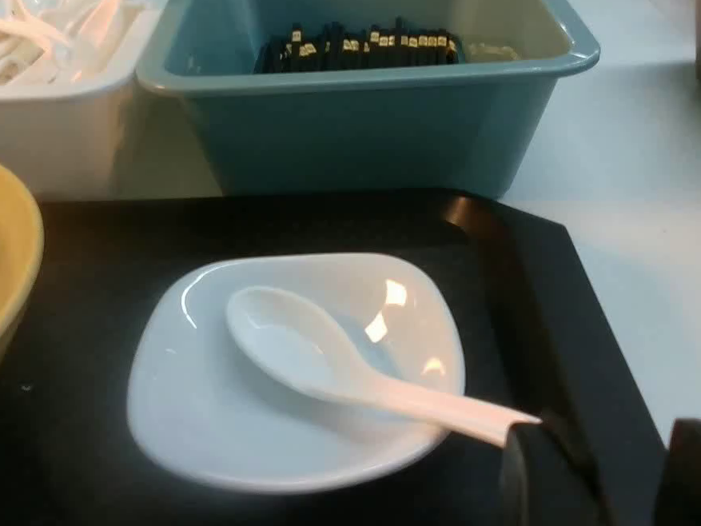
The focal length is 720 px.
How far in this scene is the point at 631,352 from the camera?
1.061 ft

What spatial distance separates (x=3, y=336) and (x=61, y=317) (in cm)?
12.4

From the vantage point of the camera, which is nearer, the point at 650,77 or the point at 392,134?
the point at 392,134

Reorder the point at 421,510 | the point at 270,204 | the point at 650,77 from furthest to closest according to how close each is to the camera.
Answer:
1. the point at 650,77
2. the point at 270,204
3. the point at 421,510

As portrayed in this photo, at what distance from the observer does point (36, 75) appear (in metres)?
0.42

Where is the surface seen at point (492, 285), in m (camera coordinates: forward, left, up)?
(0.353, -0.069, -0.011)

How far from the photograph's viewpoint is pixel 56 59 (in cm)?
42.5

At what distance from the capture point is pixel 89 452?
28.8 cm

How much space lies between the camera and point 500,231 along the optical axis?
36.3 centimetres

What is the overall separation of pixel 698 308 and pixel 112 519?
0.27 meters

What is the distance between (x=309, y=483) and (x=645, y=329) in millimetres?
180

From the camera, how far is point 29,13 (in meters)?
0.45

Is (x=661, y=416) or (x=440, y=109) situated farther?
(x=440, y=109)

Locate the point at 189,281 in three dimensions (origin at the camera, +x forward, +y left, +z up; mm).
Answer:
(319, 71, -8)

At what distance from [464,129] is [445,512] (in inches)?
8.02

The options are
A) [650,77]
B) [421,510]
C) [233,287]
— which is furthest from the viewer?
[650,77]

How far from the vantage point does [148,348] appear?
0.952ft

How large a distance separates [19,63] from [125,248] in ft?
0.45

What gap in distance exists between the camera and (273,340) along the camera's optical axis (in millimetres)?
310

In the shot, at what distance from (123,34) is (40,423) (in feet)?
0.80

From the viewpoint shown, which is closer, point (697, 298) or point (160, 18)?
point (697, 298)

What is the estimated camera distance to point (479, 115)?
376mm

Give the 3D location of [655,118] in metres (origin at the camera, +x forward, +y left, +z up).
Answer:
(0.485, -0.200, 0.095)
